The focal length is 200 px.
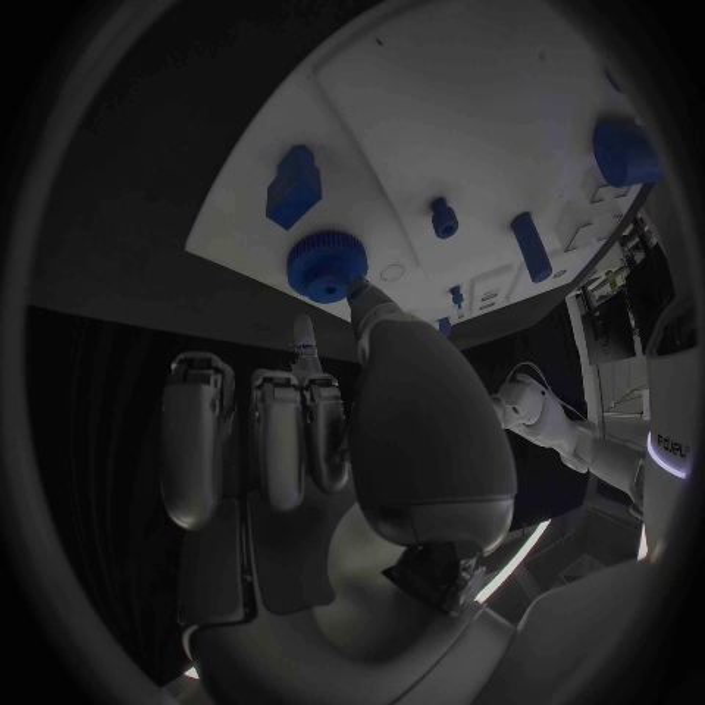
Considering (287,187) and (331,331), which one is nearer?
(287,187)

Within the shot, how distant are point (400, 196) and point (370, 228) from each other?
0.133 ft

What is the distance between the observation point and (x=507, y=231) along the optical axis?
10.5 cm

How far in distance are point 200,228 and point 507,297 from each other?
0.38m

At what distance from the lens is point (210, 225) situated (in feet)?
0.29

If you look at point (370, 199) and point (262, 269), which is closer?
point (370, 199)

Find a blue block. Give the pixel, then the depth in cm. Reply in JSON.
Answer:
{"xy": [293, 184], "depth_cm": 6.1}

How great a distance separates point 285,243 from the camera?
11.8cm

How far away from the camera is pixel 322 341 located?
327mm

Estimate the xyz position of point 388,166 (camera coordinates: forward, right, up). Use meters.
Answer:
(0.067, 0.017, 0.062)

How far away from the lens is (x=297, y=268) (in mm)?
125

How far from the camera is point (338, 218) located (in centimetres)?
10.9

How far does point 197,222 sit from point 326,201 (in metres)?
0.08

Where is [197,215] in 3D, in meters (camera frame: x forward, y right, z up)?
(0.085, -0.088, 0.064)

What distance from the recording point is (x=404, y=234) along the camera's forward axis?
5.03 inches

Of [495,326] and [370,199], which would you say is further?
[495,326]

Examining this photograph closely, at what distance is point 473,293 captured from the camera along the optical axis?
216 millimetres
